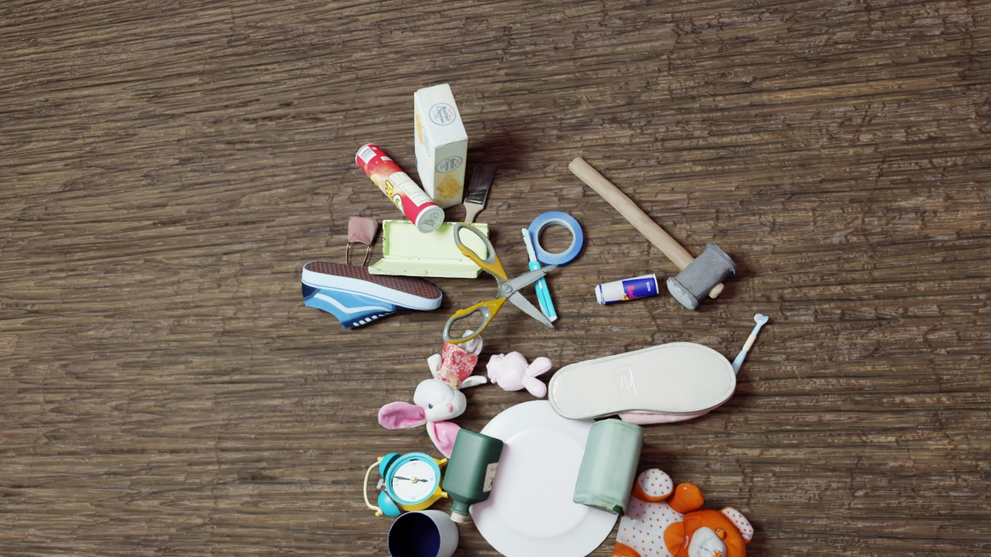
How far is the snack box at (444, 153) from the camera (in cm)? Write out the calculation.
Edges: (442, 84), (442, 208)
True size across the line of sight: about 20.2 cm
Apparent size = 208 - 84 = 124 px
Focal length: about 710 px
Distance = focal length * true size / apparent size = 710 * 20.2 / 124 = 115.7 cm
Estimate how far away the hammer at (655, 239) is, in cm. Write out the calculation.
Edges: (569, 168), (722, 291)
True size across the line of sight: about 31.3 cm
Apparent size = sqrt((722 - 569)^2 + (291 - 168)^2) = 196 px
Distance = focal length * true size / apparent size = 710 * 31.3 / 196 = 113.4 cm
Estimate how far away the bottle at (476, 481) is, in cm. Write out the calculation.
Edges: (482, 434), (456, 522)
True size across the line of sight: about 13.7 cm
Apparent size = sqrt((482 - 456)^2 + (522 - 434)^2) = 92 px
Distance = focal length * true size / apparent size = 710 * 13.7 / 92 = 105.7 cm
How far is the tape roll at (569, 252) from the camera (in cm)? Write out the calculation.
Edges: (528, 232), (583, 232)
True size across the line of sight: about 8.9 cm
Apparent size = 583 - 528 = 55 px
Distance = focal length * true size / apparent size = 710 * 8.9 / 55 = 114.9 cm
